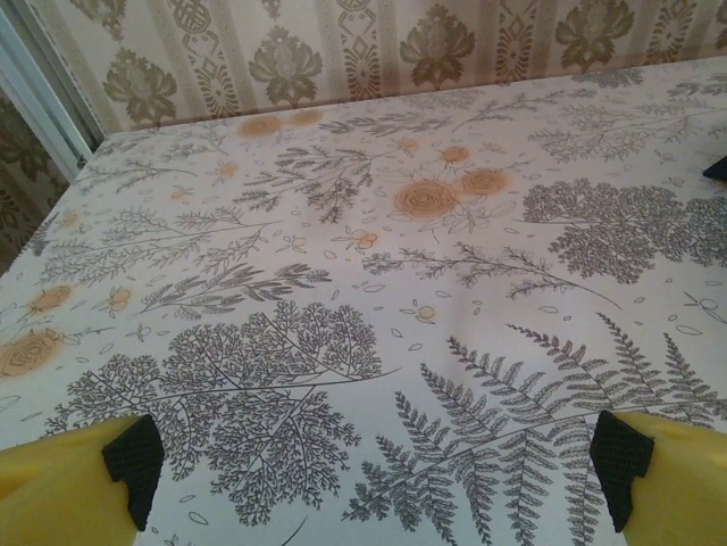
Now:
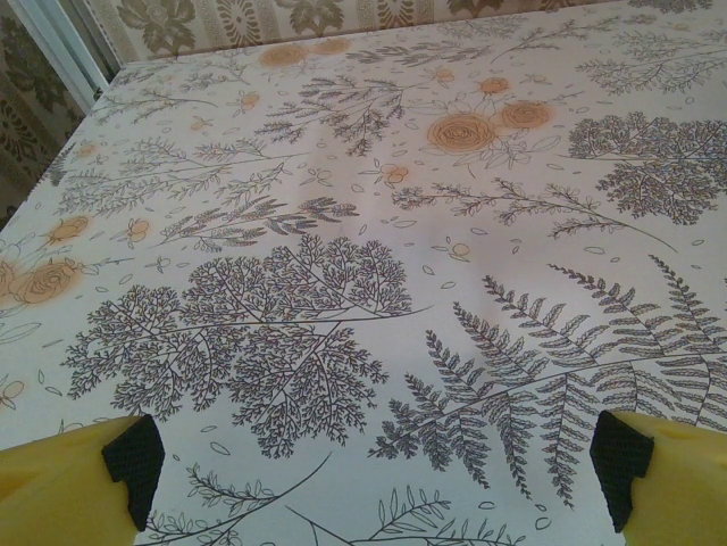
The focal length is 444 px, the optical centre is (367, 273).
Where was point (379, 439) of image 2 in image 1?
[353, 502]
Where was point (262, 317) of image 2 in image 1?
[240, 384]
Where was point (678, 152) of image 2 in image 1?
[620, 216]
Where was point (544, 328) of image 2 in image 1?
[504, 386]
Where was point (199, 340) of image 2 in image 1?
[178, 408]
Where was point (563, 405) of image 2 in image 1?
[524, 461]
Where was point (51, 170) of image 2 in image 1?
[34, 240]
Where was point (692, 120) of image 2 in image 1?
[630, 185]
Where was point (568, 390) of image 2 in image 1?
[527, 446]
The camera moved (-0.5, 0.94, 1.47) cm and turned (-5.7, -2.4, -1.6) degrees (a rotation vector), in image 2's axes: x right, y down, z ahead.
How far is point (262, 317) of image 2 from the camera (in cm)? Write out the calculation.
Match in image 1: (240, 384)
Lens distortion: small
Without the rotation = (240, 384) rotated by (5.7, 2.4, 1.6) degrees = (260, 334)
Parallax in y = 334 - 317 = 17 px
Pixels from centre = 334 - 273 = 61 px
Depth = (focal length × move down - pixels from centre × move ahead) / parallax = (444 × 0.94 - 61 × 1.47) / 17 = (417.36 - 89.67) / 17 = 327.69 / 17 = 19.3 cm
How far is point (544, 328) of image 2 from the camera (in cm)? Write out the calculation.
Match in image 1: (504, 386)
Lens distortion: small
Without the rotation = (504, 386) rotated by (5.7, 2.4, 1.6) degrees = (519, 345)
Parallax in x = 519 - 544 = -25 px
Pixels from centre = 519 - 367 = 152 px
Depth = (focal length × move right - pixels from centre × move ahead) / parallax = (444 × (-0.5) - 152 × 1.47) / (-25) = (-222 - 223.44) / (-25) = -445.44 / (-25) = 17.8 cm
